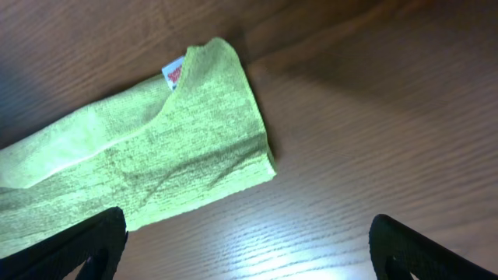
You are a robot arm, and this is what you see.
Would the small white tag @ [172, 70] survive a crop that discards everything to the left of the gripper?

No.

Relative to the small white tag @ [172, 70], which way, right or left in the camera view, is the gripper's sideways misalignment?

Right.

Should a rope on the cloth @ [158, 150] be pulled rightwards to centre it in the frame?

Yes.

